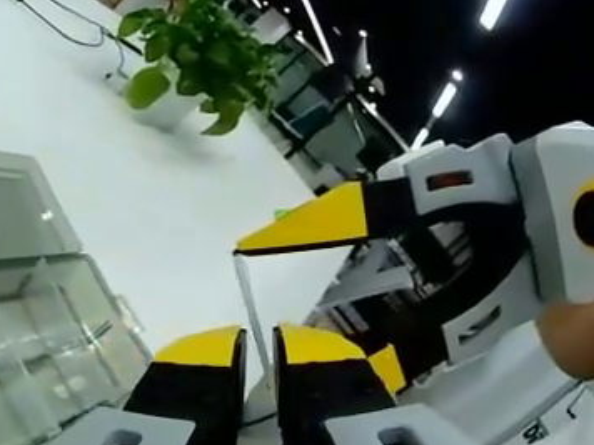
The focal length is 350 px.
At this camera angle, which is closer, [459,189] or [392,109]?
[459,189]

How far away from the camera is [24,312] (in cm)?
19.9

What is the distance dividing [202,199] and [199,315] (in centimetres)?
28.4

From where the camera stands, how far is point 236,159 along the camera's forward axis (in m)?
1.018

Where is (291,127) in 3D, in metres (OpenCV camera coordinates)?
(-0.031, -0.577, 2.087)

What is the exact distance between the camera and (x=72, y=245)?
0.246 metres

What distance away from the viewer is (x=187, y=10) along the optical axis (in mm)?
565

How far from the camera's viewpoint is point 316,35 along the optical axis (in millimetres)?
5062

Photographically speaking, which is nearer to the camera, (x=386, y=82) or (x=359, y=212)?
(x=359, y=212)

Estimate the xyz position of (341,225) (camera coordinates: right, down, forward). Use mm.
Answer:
(16, 1, 124)

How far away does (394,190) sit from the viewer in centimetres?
13.0

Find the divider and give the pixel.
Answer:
(249, 299)

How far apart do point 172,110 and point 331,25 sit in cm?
523.3

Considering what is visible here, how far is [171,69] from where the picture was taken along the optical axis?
56.5 cm

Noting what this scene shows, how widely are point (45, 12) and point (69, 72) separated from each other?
0.237 meters

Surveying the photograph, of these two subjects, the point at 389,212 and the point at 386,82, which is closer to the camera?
the point at 389,212

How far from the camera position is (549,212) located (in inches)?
4.79

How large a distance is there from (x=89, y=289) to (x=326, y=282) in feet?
2.453
